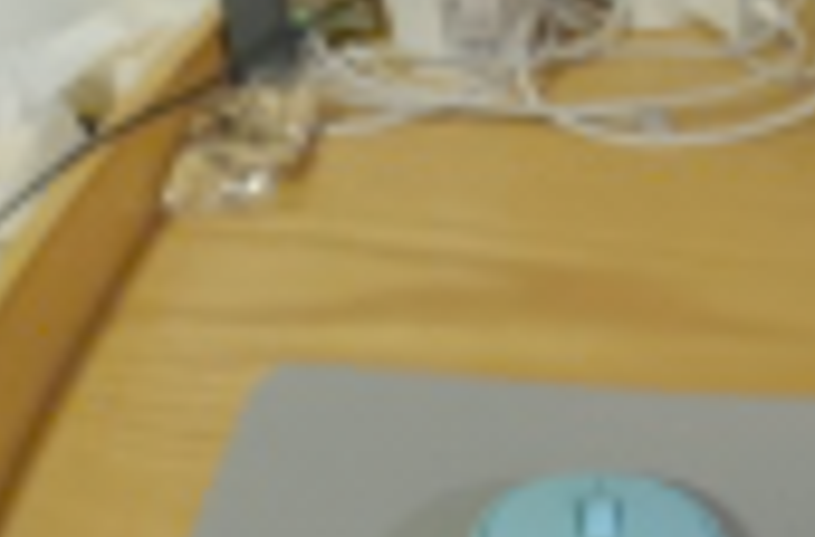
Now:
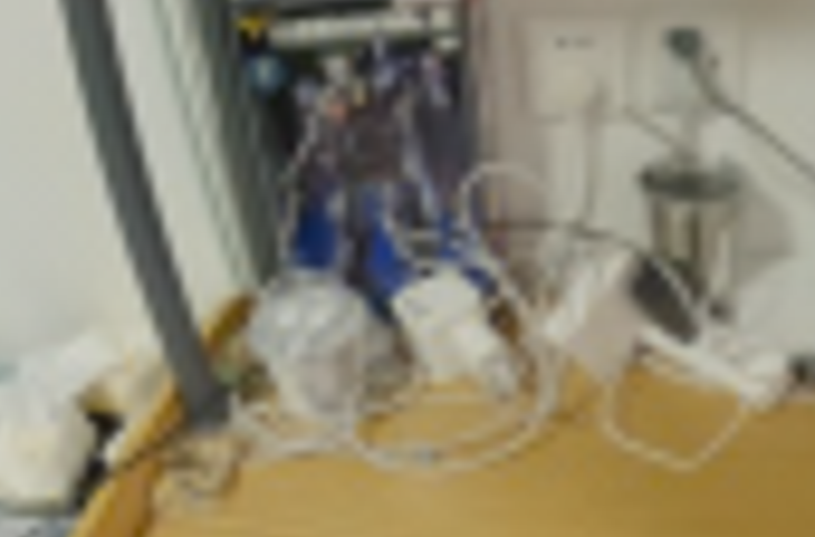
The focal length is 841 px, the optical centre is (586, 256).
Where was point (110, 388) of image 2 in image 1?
[112, 75]
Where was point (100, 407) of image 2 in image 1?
[93, 105]
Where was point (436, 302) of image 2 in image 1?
out of view
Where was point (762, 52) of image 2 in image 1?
out of view
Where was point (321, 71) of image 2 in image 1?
out of view
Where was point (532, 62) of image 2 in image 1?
out of view
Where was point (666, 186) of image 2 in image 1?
out of view
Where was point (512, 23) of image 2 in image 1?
out of view
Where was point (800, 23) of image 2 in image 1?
out of view
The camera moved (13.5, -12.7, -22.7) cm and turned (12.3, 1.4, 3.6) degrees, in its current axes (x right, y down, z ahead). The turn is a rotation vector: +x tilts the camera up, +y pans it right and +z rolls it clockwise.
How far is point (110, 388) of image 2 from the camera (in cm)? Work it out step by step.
Same point in image 1: (112, 75)
Lens distortion: too large to triangulate
Depth ~ 74.3 cm
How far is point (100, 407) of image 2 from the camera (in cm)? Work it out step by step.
Same point in image 1: (93, 105)
Lens distortion: too large to triangulate
Depth ~ 74.8 cm
